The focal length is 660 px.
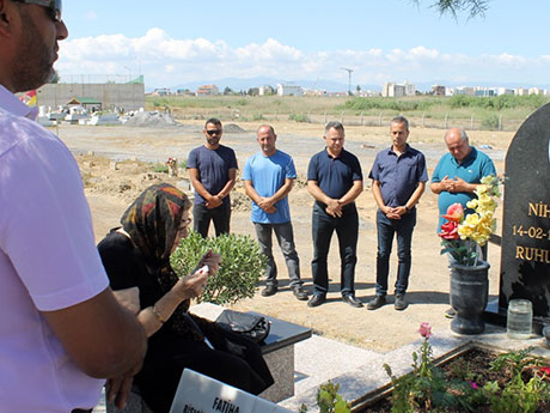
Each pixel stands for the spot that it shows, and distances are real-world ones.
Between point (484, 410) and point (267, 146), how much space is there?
462 centimetres

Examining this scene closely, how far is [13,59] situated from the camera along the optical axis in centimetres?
138

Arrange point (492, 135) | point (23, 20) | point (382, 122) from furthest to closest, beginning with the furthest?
1. point (382, 122)
2. point (492, 135)
3. point (23, 20)

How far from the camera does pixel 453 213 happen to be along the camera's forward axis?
15.8 feet

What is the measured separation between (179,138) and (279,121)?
1912 centimetres

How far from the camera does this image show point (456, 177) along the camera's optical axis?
6.58 m

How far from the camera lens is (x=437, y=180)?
6.74 metres

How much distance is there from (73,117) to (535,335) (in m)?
47.3

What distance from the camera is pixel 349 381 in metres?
3.76

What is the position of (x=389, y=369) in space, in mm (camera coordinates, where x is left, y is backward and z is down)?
(-616, -3518, 876)

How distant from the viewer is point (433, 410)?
3472mm

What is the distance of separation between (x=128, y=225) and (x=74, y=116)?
48688 mm

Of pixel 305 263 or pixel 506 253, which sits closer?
pixel 506 253

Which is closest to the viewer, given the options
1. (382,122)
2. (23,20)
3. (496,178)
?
(23,20)

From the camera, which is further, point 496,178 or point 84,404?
point 496,178

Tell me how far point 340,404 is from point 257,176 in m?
5.22

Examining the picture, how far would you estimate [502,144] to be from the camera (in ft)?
91.6

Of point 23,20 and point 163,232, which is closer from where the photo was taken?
point 23,20

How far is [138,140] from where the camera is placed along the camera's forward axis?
31.9m

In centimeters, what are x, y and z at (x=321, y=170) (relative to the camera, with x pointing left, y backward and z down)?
(-50, -708, -39)

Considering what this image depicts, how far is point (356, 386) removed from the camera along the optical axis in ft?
12.1

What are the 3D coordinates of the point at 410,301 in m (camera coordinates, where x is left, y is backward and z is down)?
(-1.51, -7.23, 1.05)

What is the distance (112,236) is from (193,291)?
1.84 feet
